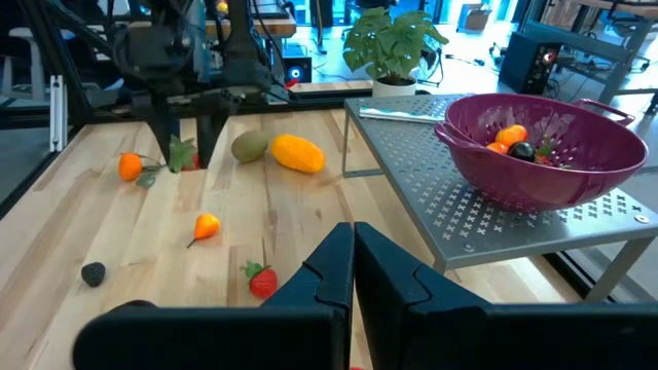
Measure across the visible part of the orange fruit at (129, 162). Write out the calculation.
Physical size: about 4.6 cm
Opposite edges: (129, 152), (129, 180)
Apparent size = 180 - 152 = 28 px
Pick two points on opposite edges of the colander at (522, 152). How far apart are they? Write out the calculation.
Physical size: about 14.4 cm
Opposite edges: (450, 152), (647, 152)
Apparent size = 647 - 450 = 197 px
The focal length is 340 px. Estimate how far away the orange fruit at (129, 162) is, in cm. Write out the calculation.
Distance = focal length * physical size / apparent size = 340 * 4.6 / 28 = 55.9 cm
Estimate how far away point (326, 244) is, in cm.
8.7
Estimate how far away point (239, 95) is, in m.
0.36
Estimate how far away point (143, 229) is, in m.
0.46
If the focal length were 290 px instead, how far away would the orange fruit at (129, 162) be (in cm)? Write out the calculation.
Distance = focal length * physical size / apparent size = 290 * 4.6 / 28 = 47.6 cm
